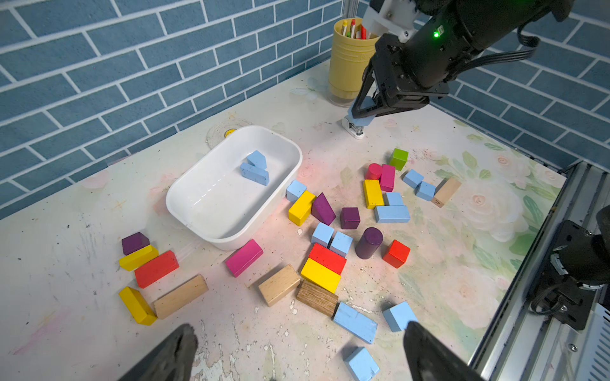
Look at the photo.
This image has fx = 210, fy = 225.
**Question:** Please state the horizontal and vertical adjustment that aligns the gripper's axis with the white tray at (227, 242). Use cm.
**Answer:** Left by 10.7 cm / down by 10.7 cm

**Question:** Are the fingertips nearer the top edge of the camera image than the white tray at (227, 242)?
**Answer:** No

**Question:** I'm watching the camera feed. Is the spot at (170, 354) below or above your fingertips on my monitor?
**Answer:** Below

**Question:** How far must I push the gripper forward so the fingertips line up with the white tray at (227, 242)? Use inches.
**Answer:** 8.0 in

